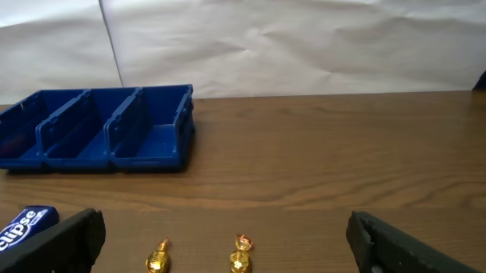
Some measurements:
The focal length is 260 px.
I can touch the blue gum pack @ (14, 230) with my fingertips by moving 9 inches left, 6 inches down and 5 inches forward.
